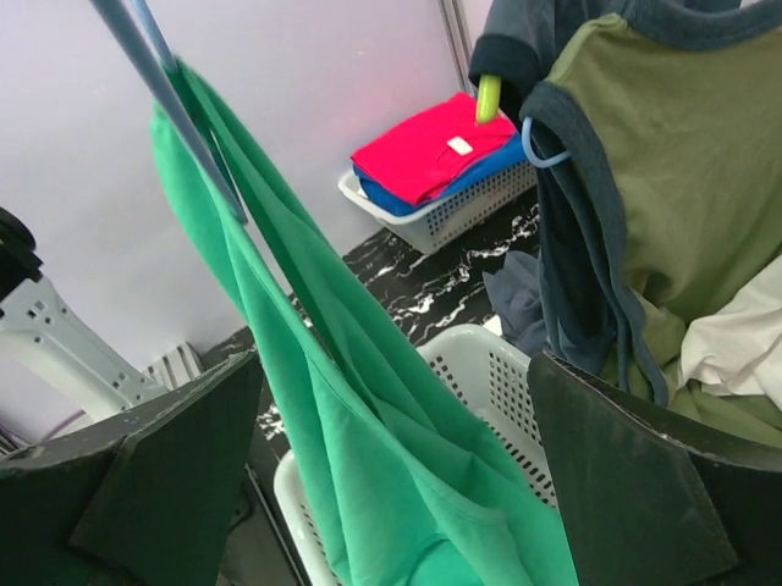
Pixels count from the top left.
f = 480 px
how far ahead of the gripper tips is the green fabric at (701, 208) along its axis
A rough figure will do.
~17 cm
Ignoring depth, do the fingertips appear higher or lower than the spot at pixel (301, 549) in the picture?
higher
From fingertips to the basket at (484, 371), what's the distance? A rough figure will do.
~39 cm
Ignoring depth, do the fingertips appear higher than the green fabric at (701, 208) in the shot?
no
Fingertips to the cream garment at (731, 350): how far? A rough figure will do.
~38 cm
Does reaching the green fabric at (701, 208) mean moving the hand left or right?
right
